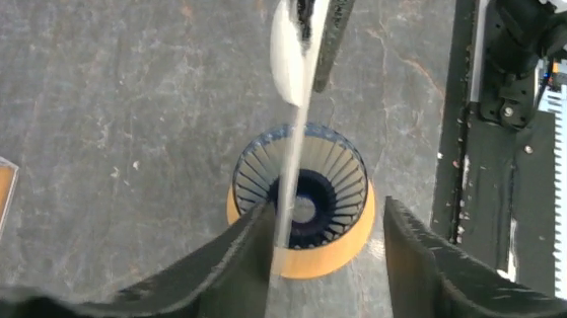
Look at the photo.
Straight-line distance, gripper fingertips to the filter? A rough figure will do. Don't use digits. eight inches
